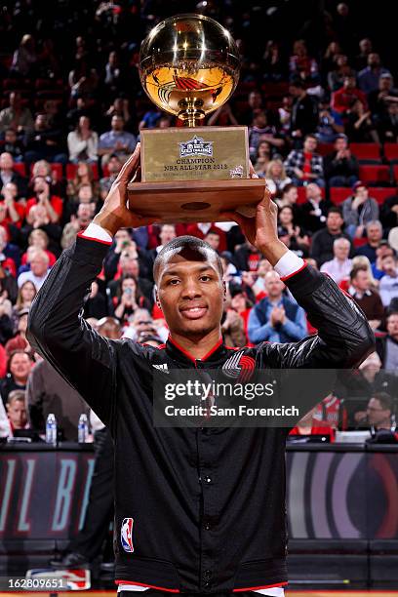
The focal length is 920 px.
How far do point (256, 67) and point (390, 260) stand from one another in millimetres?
6443

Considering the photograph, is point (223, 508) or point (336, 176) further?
point (336, 176)

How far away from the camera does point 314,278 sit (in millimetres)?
2408

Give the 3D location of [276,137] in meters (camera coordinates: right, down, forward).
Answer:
(0.97, -2.02, 11.50)

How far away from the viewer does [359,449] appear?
18.9 ft

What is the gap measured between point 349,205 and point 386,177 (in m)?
1.86

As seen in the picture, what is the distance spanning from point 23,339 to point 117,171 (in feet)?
10.8

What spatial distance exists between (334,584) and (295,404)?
11.1 ft

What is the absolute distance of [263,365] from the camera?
2.54 meters

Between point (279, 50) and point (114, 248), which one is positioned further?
point (279, 50)

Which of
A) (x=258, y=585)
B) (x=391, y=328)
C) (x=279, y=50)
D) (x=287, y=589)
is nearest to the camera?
(x=258, y=585)

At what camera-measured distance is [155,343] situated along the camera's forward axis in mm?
6199

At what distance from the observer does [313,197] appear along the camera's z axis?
9.85 m

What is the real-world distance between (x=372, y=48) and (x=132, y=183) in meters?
13.0

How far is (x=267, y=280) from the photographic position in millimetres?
7727

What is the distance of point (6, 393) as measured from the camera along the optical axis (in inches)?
270

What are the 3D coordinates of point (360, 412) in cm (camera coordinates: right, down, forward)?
(114, 80, 646)

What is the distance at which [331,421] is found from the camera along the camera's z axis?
21.0 feet

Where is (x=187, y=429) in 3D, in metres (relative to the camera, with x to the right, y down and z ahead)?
(-0.03, 0.34, 2.38)

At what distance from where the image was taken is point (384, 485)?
569 cm

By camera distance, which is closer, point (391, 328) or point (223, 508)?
point (223, 508)

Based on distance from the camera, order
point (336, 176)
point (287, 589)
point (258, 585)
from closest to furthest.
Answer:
point (258, 585), point (287, 589), point (336, 176)

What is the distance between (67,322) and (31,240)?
21.6 feet
